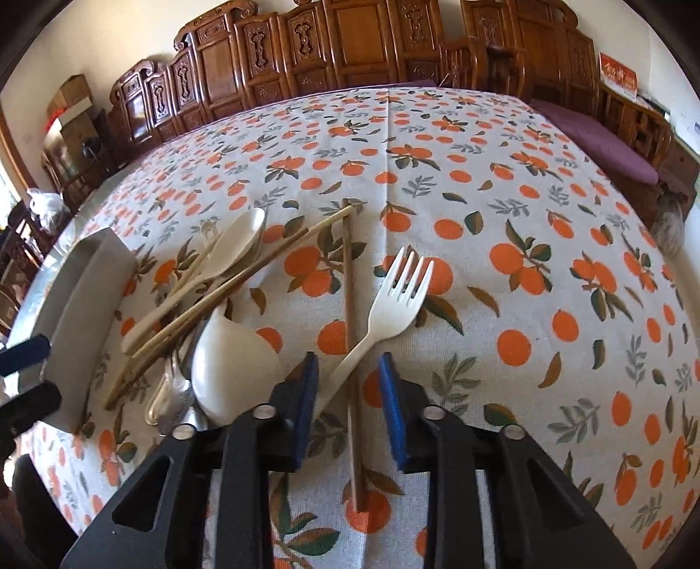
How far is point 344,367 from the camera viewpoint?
0.13 m

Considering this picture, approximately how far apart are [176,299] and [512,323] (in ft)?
0.73

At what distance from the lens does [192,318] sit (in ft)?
0.51

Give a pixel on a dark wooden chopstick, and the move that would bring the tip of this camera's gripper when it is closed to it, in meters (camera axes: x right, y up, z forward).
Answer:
(350, 332), offset (0.000, 0.017, 0.015)

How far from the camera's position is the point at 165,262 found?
0.21 m

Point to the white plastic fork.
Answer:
(387, 306)

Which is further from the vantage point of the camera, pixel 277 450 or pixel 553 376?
pixel 553 376

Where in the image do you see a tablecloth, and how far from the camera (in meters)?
(502, 210), 0.182 meters

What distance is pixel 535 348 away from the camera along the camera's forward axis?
11.9cm

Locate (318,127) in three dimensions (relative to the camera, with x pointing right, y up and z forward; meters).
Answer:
(-0.044, 0.244, 0.336)

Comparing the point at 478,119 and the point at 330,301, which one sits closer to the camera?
the point at 330,301

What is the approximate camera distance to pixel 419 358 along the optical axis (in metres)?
0.13

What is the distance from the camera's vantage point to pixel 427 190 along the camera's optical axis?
207mm

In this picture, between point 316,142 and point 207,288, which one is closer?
point 207,288

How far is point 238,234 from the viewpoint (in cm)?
18.6

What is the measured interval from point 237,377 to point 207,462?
55mm

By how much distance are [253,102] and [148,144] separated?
2.757 ft

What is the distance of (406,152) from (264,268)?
192 mm

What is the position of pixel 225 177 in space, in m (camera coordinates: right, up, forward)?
(-0.155, 0.150, 0.293)

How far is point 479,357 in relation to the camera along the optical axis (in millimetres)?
124
